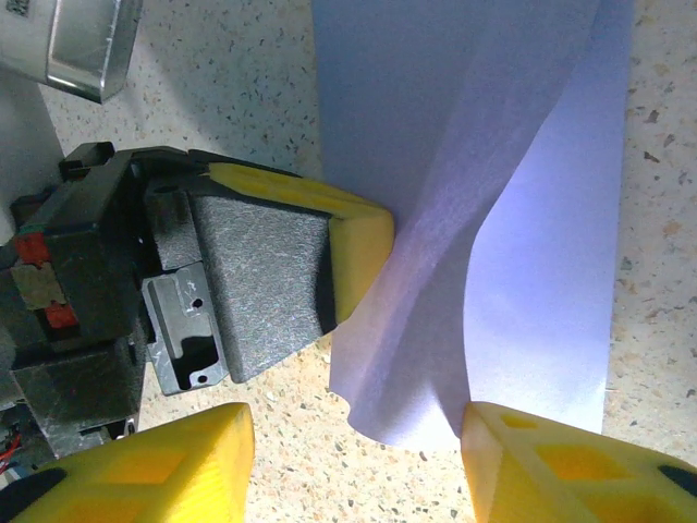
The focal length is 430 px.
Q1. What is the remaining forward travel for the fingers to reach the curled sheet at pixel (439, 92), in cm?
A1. 8.0

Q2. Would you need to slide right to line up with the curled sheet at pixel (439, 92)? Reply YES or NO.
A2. YES

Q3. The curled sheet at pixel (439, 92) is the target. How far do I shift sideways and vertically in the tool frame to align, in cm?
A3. right: 2.7, up: 6.2

